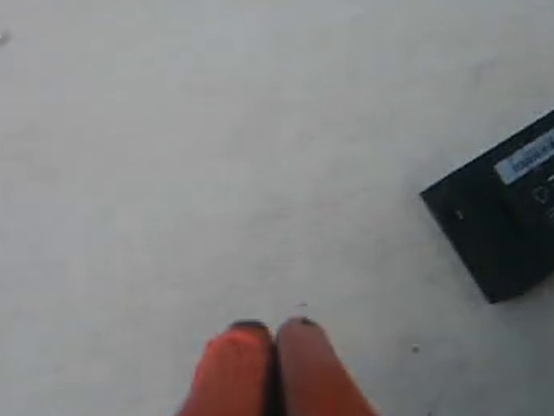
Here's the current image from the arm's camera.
[request] Not the pixel distance, the real one: how far is the spot at pixel x=398, y=404 from the spot at pixel x=392, y=266? No need to be exact.
[reply] ~0.05 m
[request] Looking at this photo, would you say the spot at pixel x=309, y=58 is nearer to the camera than the spot at pixel x=53, y=251? Return a boolean.
[reply] false
[request] Tell me the distance between the camera and the spot at pixel x=398, y=404. No need to be exact.
[reply] It's roughly 0.29 m from the lens.
[request] distance camera the spot at pixel x=159, y=378
No need to be exact.
[reply] Somewhere near 0.27 m.
